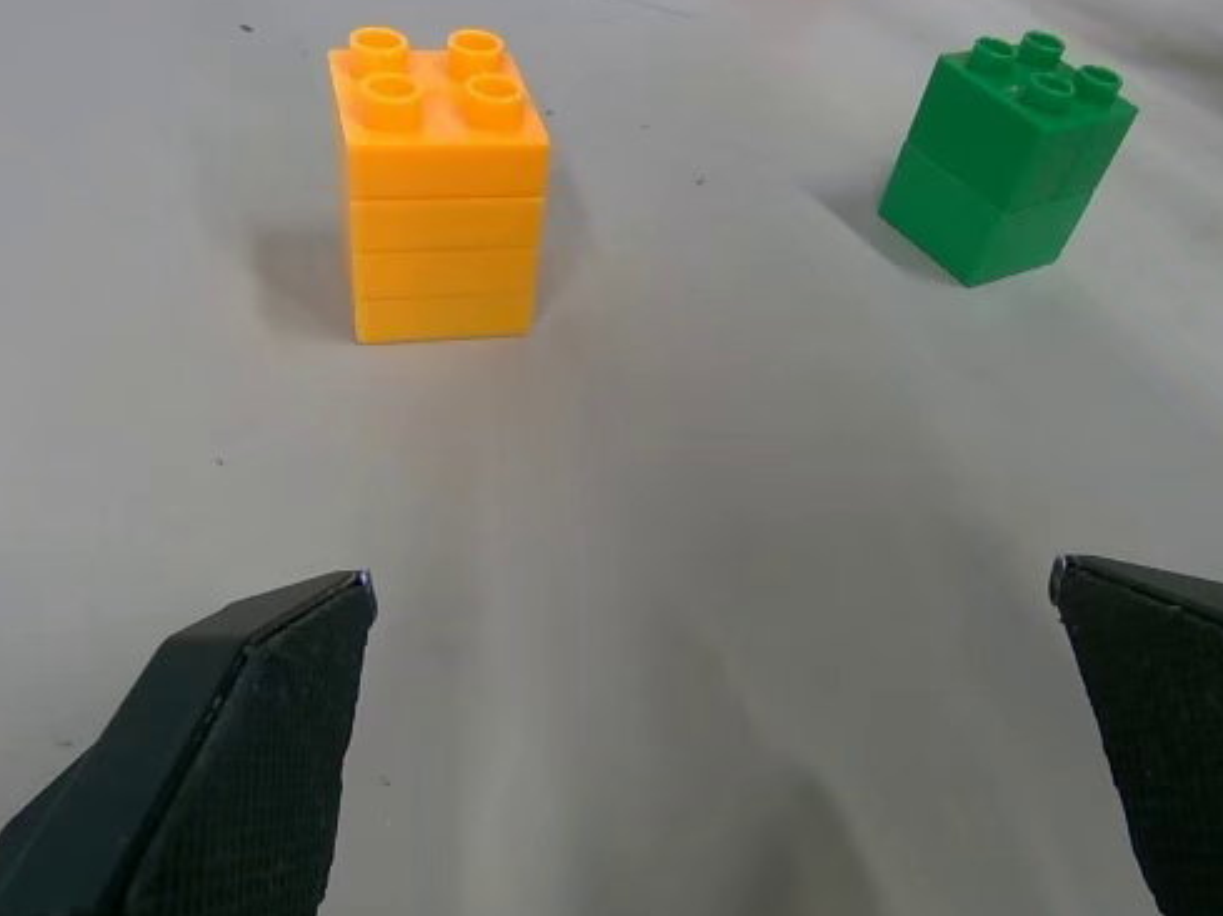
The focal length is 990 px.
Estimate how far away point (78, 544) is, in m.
0.135
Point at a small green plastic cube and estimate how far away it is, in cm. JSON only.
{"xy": [1026, 126], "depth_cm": 18.8}
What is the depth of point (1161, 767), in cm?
8.3
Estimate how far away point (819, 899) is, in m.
0.117
